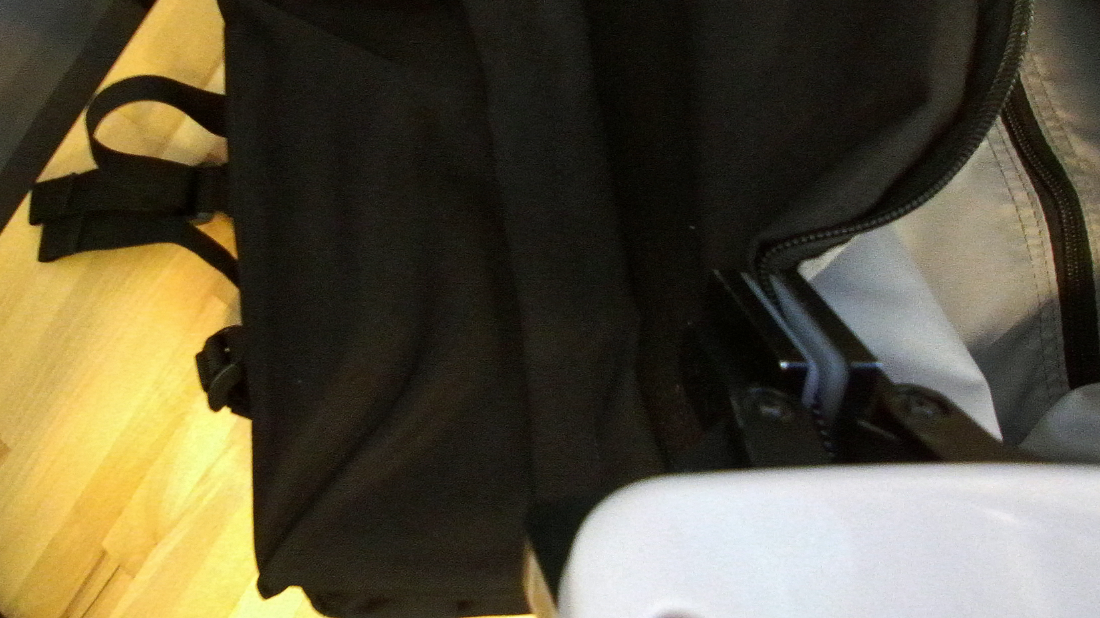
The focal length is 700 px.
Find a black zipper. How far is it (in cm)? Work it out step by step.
Position in the image: (1055, 190)
Endpoints: (1023, 88), (1097, 381)
Size in pixels = sqrt((1097 - 1023)^2 + (381 - 88)^2) = 302 px
Actual size ≈ 11.4 cm
Distance from the camera = focal length * actual size / size in pixels = 700 * 11.4 / 302 = 26.4 cm
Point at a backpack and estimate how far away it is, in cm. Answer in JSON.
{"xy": [576, 103], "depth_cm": 28.1}
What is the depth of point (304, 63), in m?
0.340
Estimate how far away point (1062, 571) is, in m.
0.069
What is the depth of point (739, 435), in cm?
10.9
